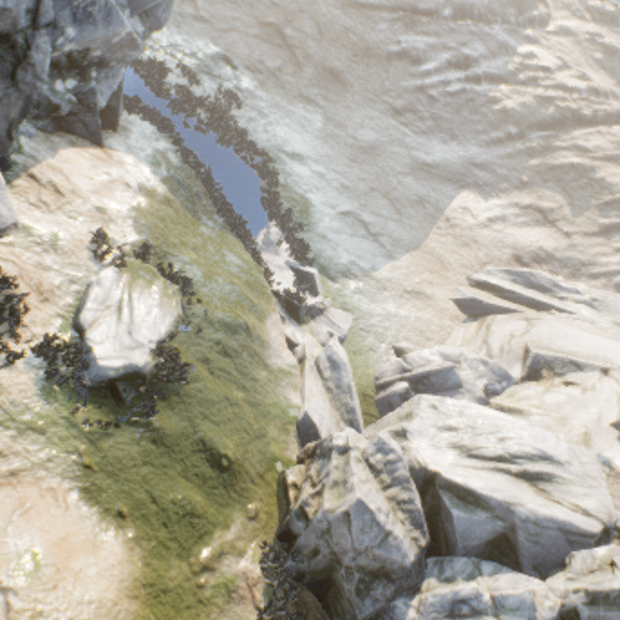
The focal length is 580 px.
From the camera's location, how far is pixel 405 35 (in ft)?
121

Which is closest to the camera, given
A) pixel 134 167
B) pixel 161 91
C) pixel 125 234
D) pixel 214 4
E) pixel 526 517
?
pixel 526 517

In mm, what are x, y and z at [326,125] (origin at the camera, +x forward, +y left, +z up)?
(30638, -974, 9975)

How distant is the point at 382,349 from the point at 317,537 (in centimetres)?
1005

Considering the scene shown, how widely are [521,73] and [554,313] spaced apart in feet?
74.5

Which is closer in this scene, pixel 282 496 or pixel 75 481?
pixel 75 481

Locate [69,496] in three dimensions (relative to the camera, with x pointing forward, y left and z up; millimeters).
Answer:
(10324, 3953, -3075)

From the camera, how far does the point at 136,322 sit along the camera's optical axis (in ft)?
42.9

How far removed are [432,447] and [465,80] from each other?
97.9ft

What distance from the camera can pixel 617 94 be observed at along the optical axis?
4619cm

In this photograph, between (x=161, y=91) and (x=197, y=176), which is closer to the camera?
(x=197, y=176)

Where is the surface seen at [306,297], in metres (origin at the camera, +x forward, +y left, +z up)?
(19.91, 0.04, 0.48)

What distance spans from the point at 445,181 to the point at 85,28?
22796mm

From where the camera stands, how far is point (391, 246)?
2697 centimetres

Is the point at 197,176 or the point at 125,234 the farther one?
the point at 197,176

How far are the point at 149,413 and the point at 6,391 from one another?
2728mm

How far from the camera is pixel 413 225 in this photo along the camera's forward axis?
2900 centimetres

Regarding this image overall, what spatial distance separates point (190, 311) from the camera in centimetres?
1495

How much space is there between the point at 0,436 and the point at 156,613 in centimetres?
388

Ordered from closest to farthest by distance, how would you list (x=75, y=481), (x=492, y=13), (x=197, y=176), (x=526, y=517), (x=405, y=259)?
(x=75, y=481)
(x=526, y=517)
(x=197, y=176)
(x=405, y=259)
(x=492, y=13)

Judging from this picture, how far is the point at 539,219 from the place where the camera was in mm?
33396

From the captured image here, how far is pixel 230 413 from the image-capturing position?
14362 mm

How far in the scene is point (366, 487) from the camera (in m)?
13.1
